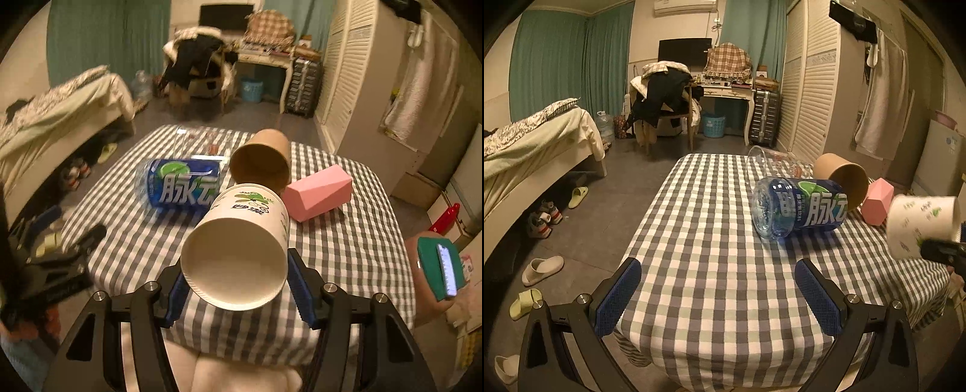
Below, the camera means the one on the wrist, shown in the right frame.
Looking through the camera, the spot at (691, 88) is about 144.3 cm away.
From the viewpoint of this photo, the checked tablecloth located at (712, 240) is 19.8 cm away.
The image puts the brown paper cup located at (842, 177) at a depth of 27.4 cm.
